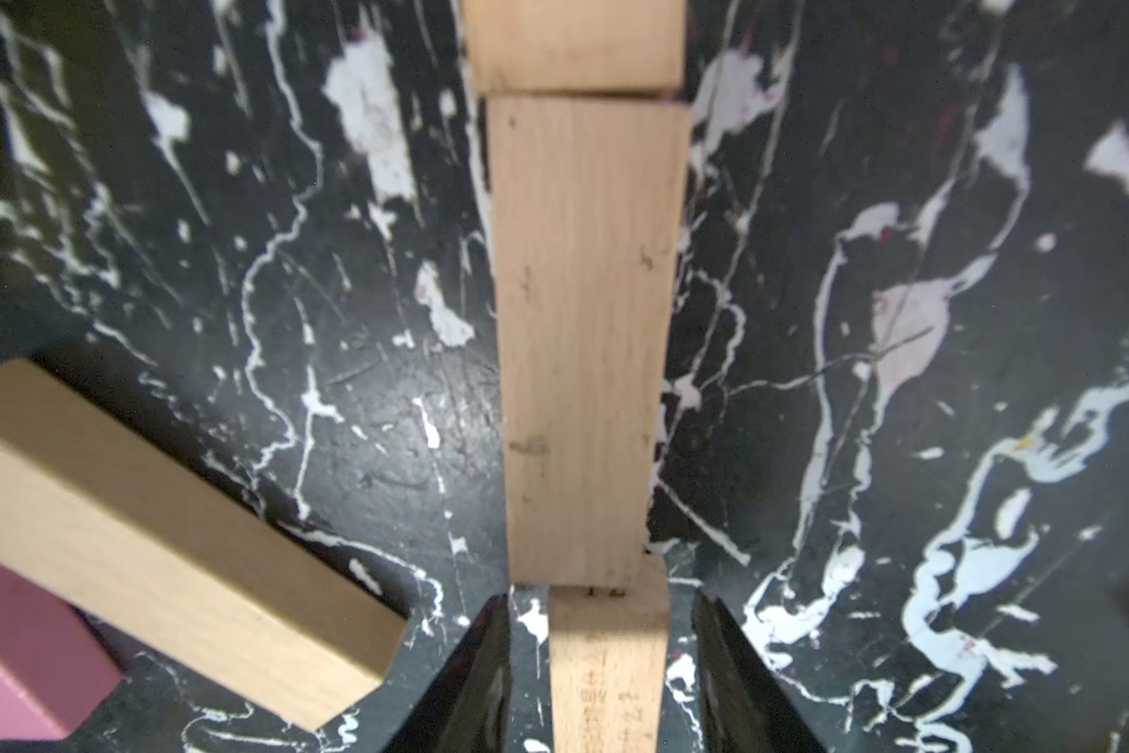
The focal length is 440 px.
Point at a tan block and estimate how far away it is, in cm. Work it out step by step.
Position in the image: (605, 682)
Edge pixels: (549, 653), (665, 653)
Size in pixels = 665 - 549 = 116 px
Physical size ≈ 2.2 cm
Distance from the camera = focal length * physical size / size in pixels = 440 * 2.2 / 116 = 8.3 cm
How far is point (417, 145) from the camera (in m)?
0.066
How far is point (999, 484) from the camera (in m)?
0.090
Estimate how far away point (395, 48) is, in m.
0.061
